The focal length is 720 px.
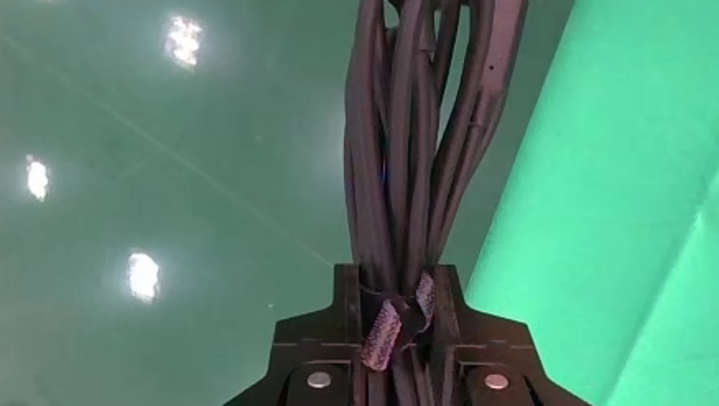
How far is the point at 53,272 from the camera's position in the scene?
0.905m

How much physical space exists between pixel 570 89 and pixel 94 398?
0.723 meters

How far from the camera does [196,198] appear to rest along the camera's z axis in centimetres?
67.8

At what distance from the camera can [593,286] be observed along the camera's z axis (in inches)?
17.22

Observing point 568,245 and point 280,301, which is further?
point 280,301

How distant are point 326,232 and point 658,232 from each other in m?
0.257

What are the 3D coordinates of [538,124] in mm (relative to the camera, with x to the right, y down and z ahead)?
(110, -48, 447)

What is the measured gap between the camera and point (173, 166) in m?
0.696

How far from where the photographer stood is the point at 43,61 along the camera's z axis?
2.706 ft

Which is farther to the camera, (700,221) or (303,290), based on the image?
(303,290)

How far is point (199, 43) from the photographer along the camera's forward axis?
63.8cm

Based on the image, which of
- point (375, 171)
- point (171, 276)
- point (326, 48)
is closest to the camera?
point (375, 171)

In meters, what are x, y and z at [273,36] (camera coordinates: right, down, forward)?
(-0.068, -0.130, 0.580)

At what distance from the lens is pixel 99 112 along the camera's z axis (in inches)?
30.11

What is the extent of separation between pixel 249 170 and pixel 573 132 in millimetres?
292

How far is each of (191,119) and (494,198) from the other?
31.6 centimetres

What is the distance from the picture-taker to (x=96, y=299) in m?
0.840

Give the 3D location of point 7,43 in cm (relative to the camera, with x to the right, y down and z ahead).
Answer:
(-42.1, -18.9, 87.2)

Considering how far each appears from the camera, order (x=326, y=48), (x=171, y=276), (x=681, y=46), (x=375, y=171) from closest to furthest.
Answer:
(x=375, y=171), (x=681, y=46), (x=326, y=48), (x=171, y=276)

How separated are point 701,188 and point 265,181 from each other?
0.345 m

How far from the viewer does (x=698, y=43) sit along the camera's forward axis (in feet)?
1.266

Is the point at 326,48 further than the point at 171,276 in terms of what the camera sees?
No

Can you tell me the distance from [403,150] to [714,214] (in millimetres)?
305
